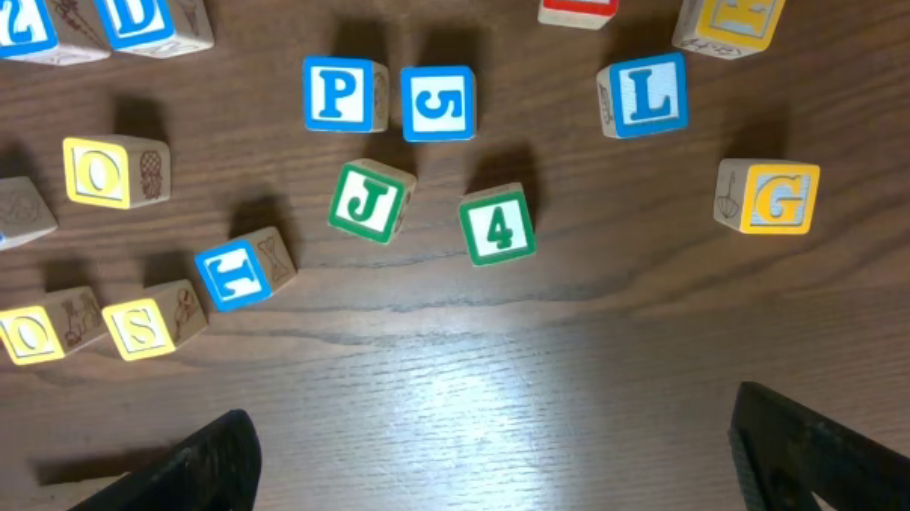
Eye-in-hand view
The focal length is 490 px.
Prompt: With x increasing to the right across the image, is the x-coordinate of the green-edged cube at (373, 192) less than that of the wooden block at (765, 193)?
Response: Yes

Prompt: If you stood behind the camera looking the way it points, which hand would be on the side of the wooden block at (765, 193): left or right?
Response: Right

